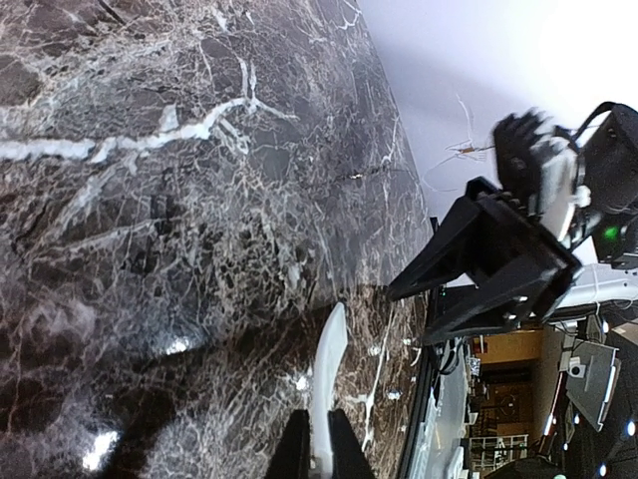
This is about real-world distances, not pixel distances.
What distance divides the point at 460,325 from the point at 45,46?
234 millimetres

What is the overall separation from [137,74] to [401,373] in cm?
32.3

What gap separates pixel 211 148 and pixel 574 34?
0.636 m

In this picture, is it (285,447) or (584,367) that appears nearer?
(285,447)

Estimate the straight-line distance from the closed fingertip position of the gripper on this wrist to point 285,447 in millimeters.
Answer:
24

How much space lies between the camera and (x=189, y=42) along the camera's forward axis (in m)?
0.125

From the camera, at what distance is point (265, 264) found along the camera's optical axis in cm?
15.3

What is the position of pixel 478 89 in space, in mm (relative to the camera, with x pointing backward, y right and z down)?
(-497, 288, -259)

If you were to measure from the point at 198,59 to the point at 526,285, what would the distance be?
0.661ft

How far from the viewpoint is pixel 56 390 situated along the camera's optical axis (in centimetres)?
6.5

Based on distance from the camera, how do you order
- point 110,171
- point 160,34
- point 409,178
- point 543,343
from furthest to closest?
point 543,343 > point 409,178 > point 160,34 > point 110,171

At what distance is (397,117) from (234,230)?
0.420 metres

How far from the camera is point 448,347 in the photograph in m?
0.464

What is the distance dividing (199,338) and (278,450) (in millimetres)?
56

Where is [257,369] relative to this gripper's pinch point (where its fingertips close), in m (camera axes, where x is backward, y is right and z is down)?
(-0.044, -0.025, 0.000)

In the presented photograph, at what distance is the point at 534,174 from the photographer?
0.463ft

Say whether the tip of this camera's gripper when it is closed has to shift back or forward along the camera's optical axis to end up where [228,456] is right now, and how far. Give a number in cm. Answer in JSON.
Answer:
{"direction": "forward", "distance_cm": 1.9}

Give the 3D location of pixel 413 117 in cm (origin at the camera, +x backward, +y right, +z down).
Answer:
(-55.4, 17.9, -21.6)

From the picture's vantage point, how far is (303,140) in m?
0.203

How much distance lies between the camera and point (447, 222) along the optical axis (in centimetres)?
20.8

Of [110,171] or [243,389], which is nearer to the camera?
[110,171]

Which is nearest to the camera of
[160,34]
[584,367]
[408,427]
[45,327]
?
[45,327]

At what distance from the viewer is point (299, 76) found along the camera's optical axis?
0.213 meters

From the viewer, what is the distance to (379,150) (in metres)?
0.352

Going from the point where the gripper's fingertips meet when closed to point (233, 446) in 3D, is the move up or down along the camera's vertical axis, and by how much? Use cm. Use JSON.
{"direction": "down", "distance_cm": 2.6}

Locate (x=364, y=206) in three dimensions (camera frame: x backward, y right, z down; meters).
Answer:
(-0.283, 0.045, -0.029)
